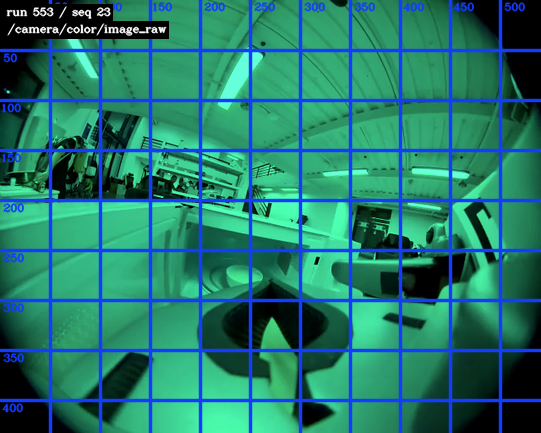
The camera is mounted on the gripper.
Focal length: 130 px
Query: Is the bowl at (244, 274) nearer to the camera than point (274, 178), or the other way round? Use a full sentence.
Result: Looking at point (274, 178) and the bowl at (244, 274), what sits nearer the lens is the bowl at (244, 274).
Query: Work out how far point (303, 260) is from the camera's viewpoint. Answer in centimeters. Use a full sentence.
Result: In this image, the depth of point (303, 260) is roughly 32 cm.
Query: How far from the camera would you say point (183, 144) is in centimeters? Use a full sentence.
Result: Looking through the camera, point (183, 144) is about 220 cm away.
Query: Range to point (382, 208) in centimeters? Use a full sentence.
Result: Seen from the camera, point (382, 208) lies at a depth of 439 cm.
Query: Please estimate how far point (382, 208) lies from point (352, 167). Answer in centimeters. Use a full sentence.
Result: Point (352, 167) lies at a distance from point (382, 208) of about 270 cm.
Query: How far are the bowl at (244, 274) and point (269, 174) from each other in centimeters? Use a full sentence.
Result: The actual distance between the bowl at (244, 274) and point (269, 174) is close to 532 cm.
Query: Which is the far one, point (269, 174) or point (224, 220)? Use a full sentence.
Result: Ranking point (269, 174) and point (224, 220) by depth, the farther comes out as point (269, 174).
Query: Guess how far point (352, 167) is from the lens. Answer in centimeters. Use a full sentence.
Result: In camera coordinates, point (352, 167) has a depth of 340 cm.
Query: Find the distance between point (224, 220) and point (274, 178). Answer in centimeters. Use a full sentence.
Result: The actual distance between point (224, 220) and point (274, 178) is close to 533 cm.
